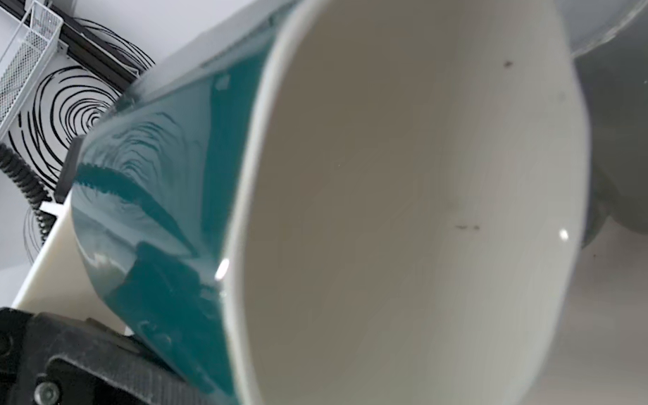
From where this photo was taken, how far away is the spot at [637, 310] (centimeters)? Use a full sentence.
The range from the camera to the spot at [637, 310] is 25.8 centimeters.
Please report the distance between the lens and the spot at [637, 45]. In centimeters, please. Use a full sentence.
Looking through the camera, the spot at [637, 45] is about 21.6 centimeters away.
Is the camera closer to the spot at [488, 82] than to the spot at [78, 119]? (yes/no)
Yes.
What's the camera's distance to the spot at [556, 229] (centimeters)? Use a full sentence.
Looking through the camera, the spot at [556, 229] is about 9.5 centimeters away.
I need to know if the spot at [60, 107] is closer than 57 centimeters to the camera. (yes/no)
No.
